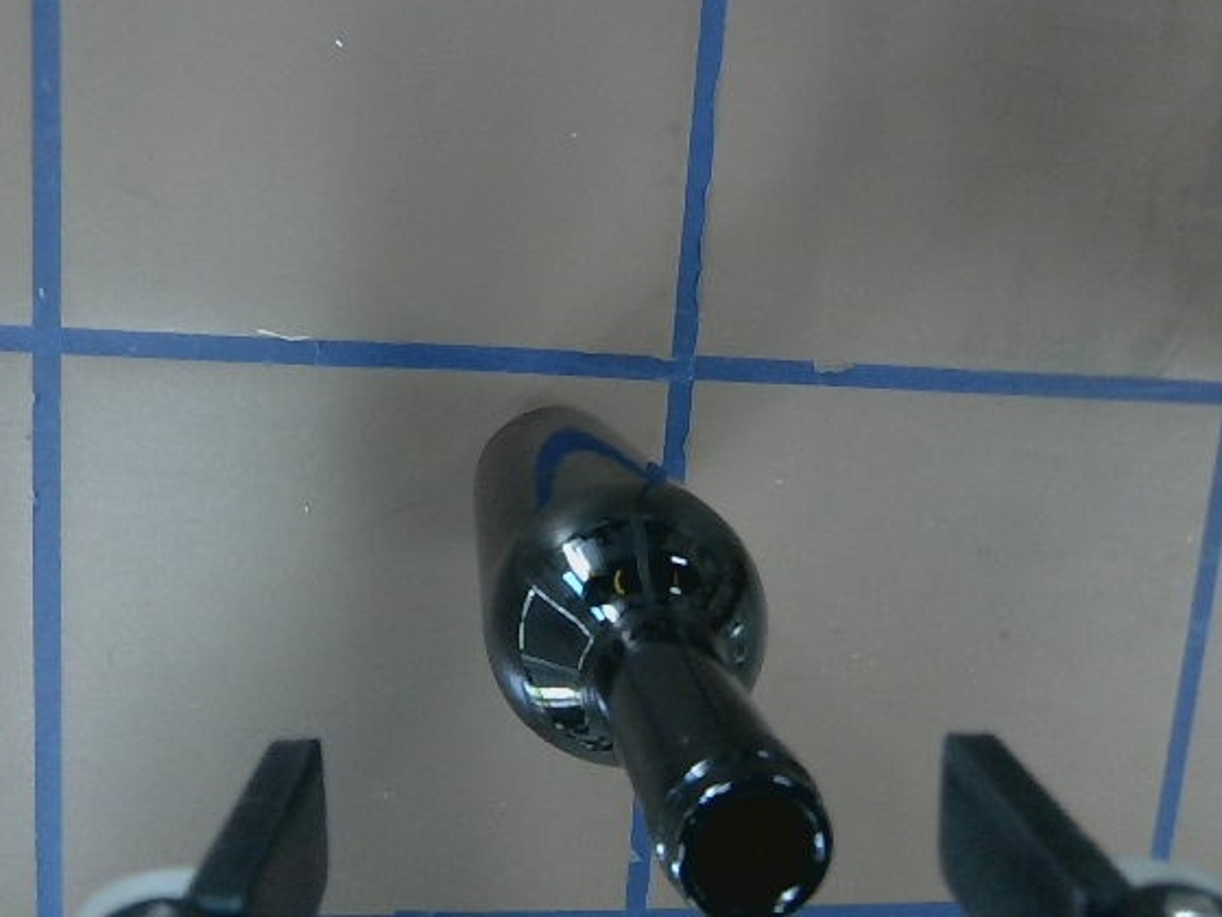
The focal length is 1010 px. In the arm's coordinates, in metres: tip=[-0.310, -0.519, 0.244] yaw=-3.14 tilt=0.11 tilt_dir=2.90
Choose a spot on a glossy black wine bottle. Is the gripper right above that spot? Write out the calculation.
Glossy black wine bottle: at (620, 590)
Where the gripper would land: (564, 596)
Error right in the image ~ 0.012 m
Error up in the image ~ 0.002 m
Image right, in the arm's axes = (cos(yaw), sin(yaw)) = (cos(-3.14), sin(-3.14)) = (-1.000, -0.002)
Image up, in the arm's axes = (-sin(yaw), cos(yaw)) = (0.002, -1.000)
Move = error right * image right + error up * image up = 0.012 * (-1.000, -0.002) + 0.002 * (0.002, -1.000) = (-0.012, -0.002) m
Goal = tip + move = (-0.310, -0.519) + (-0.012, -0.002) = (-0.322, -0.521) m
Length of the move = sqrt((-0.012)**2 + (-0.002)**2) = 0.012 m
Lined up (within 0.02 m)? 0.012 < 0.02, so yes
